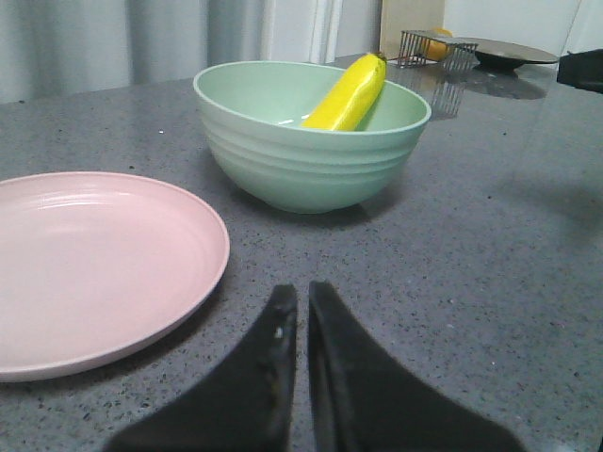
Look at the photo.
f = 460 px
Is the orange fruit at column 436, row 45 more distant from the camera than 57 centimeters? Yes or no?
yes

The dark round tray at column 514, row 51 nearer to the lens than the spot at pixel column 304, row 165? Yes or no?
no

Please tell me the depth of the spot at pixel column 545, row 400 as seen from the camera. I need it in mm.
265

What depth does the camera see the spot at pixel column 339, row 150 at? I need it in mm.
313

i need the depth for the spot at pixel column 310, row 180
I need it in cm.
32.8

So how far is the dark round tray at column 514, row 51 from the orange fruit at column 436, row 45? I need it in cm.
18.7

